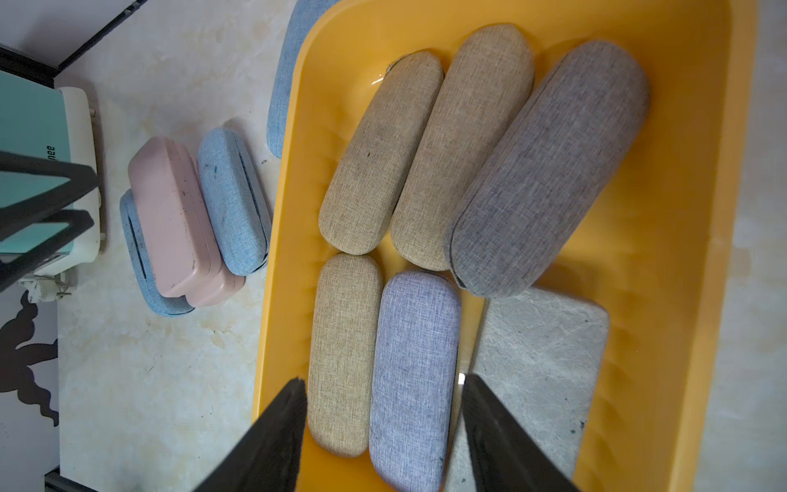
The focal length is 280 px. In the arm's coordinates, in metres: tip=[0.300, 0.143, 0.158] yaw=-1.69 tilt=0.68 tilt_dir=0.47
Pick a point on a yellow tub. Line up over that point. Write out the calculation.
Yellow tub: at (643, 257)
Going straight down, the gripper lands at: (450, 330)
Offset right in the image: about 0.112 m
Offset up in the image: about 0.049 m
Image right, in the arm's axes = (cos(yaw), sin(yaw)) = (cos(-1.69), sin(-1.69)) = (-0.119, -0.993)
Image up, in the arm's axes = (-sin(yaw), cos(yaw)) = (0.993, -0.119)
Move = offset right * image right + offset up * image up = 0.112 * (-0.119, -0.993) + 0.049 * (0.993, -0.119) = (0.035, -0.117) m
Goal = tip + move = (0.300, 0.143) + (0.035, -0.117) = (0.335, 0.026) m
Distance to move = sqrt(0.035^2 + (-0.117)^2) = 0.122 m
Already lined up (within 0.02 m)? 0.122 >= 0.02, so no
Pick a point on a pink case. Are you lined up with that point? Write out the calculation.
Pink case: at (181, 244)
Going straight down, the gripper lands at: (450, 330)
Offset right in the image: about -0.270 m
Offset up in the image: about 0.059 m
Image right, in the arm's axes = (cos(yaw), sin(yaw)) = (cos(-1.69), sin(-1.69)) = (-0.119, -0.993)
Image up, in the arm's axes = (-sin(yaw), cos(yaw)) = (0.993, -0.119)
Move = offset right * image right + offset up * image up = -0.270 * (-0.119, -0.993) + 0.059 * (0.993, -0.119) = (0.091, 0.261) m
Goal = tip + move = (0.300, 0.143) + (0.091, 0.261) = (0.391, 0.404) m
Distance to move = sqrt(0.091^2 + 0.261^2) = 0.276 m
Lined up (within 0.02 m)? 0.276 >= 0.02, so no
